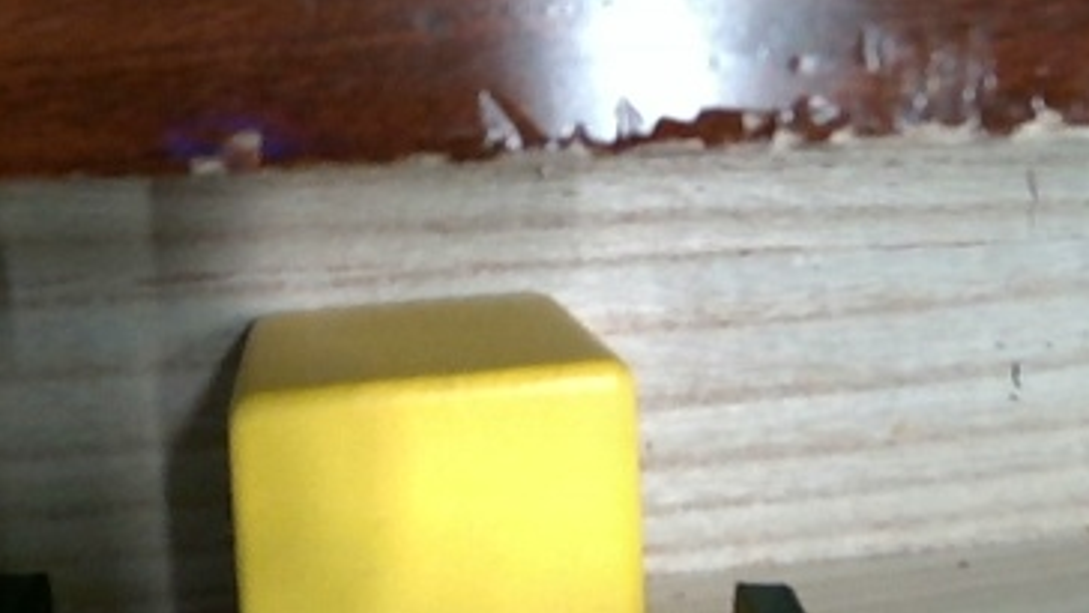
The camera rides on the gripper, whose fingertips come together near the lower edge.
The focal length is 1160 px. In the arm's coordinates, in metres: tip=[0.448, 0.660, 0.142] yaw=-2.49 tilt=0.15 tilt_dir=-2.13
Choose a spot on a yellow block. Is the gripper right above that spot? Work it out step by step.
Yellow block: pixel (438, 533)
Going straight down, the gripper lands at: (404, 611)
Offset right in the picture ≈ 0.004 m
Offset up in the picture ≈ 0.018 m
Picture right, in the arm's axes = (cos(yaw), sin(yaw)) = (cos(-2.49), sin(-2.49)) = (-0.795, -0.606)
Picture up, in the arm's axes = (-sin(yaw), cos(yaw)) = (0.606, -0.795)
Move = offset right * picture right + offset up * picture up = 0.004 * (-0.795, -0.606) + 0.018 * (0.606, -0.795) = (0.008, -0.017) m
Target = tip + move = (0.448, 0.660) + (0.008, -0.017) = (0.456, 0.643) m
Length of the move = sqrt(0.008^2 + (-0.017)^2) = 0.019 m
Lined up (within 0.02 m)? 0.019 < 0.02, so yes
